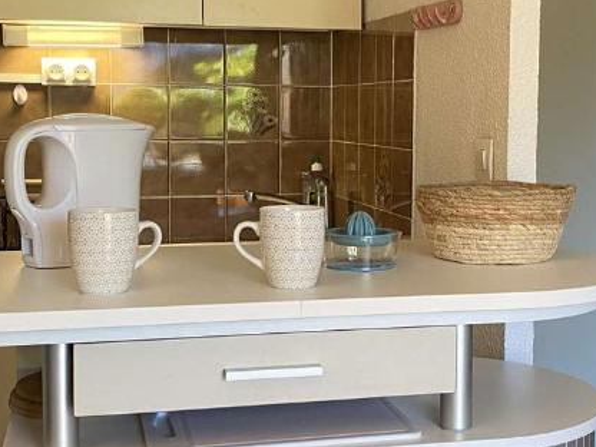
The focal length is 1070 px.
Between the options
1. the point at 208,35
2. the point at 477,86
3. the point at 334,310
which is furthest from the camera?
the point at 208,35

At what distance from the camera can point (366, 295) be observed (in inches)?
59.4

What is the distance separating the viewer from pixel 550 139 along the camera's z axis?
3.32 metres

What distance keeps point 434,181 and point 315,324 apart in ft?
3.25

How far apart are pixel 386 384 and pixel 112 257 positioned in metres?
0.43

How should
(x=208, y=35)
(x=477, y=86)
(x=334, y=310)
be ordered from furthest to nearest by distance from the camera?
(x=208, y=35), (x=477, y=86), (x=334, y=310)

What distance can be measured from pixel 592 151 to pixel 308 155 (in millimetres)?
900

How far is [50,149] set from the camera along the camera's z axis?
1.66m

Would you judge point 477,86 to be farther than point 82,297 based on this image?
Yes

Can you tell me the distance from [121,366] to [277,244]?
27 cm

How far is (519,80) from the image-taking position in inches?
80.9

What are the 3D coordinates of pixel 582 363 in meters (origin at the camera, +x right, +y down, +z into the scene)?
(0.91, 0.45, 3.41)

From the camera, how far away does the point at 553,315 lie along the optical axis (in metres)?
1.63

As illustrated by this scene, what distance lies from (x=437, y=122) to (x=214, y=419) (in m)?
1.00

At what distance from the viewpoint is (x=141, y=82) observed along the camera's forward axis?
328 cm

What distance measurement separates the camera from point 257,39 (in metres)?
3.34

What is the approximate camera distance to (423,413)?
5.74ft

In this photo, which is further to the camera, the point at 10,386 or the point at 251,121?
the point at 251,121

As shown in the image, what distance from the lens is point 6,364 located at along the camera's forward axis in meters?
2.48

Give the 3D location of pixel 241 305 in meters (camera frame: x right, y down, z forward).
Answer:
(-0.07, 0.11, 1.45)

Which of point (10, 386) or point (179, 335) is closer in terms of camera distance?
point (179, 335)

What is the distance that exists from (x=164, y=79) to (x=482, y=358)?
5.23 feet

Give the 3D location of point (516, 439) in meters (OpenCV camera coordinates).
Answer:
(0.33, 0.33, 1.63)
